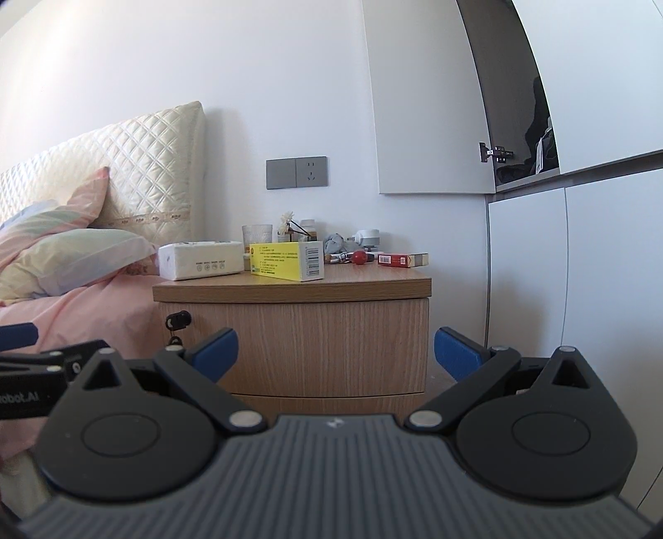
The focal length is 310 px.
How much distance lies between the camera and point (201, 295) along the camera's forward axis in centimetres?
39.4

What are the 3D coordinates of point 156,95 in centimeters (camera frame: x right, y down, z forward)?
(-61.4, -54.9, 81.4)

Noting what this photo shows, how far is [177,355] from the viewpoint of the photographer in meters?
0.09

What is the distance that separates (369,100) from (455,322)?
69.8 centimetres

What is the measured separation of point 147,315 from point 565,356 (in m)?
0.59

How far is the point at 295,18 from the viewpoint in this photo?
794mm

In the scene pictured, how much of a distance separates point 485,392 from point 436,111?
89.1 cm

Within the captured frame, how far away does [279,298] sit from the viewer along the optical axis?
1.282 feet

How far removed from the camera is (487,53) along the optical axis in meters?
0.76

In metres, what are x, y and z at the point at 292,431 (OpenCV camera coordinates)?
(-0.009, 0.034, 0.052)

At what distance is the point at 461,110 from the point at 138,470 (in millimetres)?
972

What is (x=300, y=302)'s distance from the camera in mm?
396

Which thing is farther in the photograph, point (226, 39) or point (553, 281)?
point (226, 39)

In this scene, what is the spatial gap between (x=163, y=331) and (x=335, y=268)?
310 millimetres

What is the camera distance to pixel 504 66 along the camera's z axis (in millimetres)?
763

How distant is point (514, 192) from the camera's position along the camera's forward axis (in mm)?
709

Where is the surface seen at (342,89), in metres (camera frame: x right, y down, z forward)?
(0.018, -0.492, 0.813)

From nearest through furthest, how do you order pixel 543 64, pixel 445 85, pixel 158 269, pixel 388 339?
pixel 388 339 < pixel 543 64 < pixel 158 269 < pixel 445 85

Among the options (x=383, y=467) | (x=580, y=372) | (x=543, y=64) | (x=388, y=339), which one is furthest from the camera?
(x=543, y=64)

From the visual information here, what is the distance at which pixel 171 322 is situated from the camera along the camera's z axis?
0.38m

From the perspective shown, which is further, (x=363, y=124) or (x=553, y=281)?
(x=363, y=124)

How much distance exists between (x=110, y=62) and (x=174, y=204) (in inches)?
32.43

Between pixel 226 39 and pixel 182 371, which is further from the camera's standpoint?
pixel 226 39
